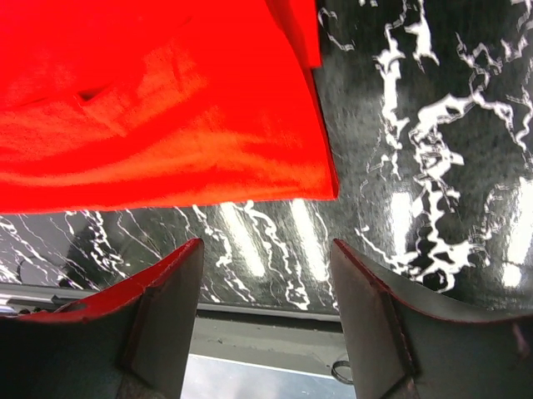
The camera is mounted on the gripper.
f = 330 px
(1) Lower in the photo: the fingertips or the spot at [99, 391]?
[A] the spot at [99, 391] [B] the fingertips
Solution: A
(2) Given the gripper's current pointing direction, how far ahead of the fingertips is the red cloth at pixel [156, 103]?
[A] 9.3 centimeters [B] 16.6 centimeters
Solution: A
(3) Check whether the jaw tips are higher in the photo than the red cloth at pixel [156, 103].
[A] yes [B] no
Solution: B
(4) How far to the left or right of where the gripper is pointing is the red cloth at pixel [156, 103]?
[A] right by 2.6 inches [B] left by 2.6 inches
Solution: B
